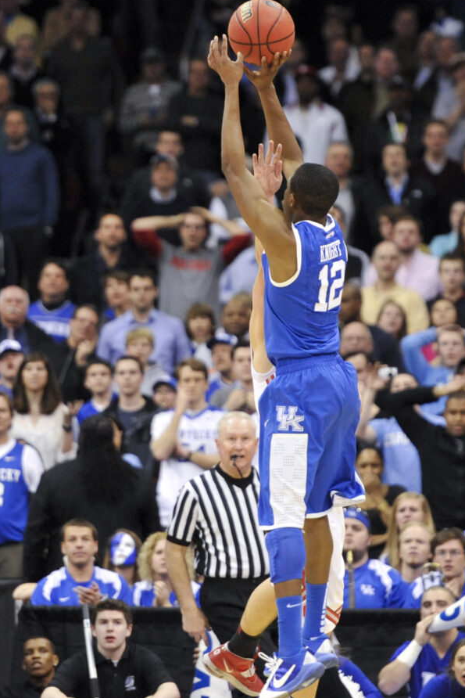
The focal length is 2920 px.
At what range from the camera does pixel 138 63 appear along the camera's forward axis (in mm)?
39140

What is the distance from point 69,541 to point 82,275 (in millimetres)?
9818

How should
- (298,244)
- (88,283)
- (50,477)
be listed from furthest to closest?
1. (88,283)
2. (50,477)
3. (298,244)

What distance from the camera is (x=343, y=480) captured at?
1460 centimetres

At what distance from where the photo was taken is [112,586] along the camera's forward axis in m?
20.5

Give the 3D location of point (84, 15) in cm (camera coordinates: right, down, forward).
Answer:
(-179, -403, 3533)

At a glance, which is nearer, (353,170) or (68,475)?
(68,475)

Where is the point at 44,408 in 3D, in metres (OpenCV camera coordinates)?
(-1.57, 0.50, 24.33)

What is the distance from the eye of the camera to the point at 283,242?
45.6 feet

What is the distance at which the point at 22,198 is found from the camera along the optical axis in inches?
1246

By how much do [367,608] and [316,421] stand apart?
19.4ft

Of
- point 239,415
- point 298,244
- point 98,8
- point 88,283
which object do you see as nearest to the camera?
point 298,244

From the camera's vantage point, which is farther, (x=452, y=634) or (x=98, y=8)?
(x=98, y=8)

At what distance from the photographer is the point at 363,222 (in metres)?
30.8

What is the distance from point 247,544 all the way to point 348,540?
2.07m

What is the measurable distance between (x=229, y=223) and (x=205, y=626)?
39.3 ft

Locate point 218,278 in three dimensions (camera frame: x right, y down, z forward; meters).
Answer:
(-0.14, -0.72, 29.74)

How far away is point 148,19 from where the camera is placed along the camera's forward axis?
127 feet

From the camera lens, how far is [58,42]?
36142 millimetres

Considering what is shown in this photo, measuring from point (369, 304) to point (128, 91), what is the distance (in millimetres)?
8868

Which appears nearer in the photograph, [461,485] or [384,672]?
[384,672]

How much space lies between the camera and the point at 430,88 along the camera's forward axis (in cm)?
3403

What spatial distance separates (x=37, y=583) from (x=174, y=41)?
19977 millimetres
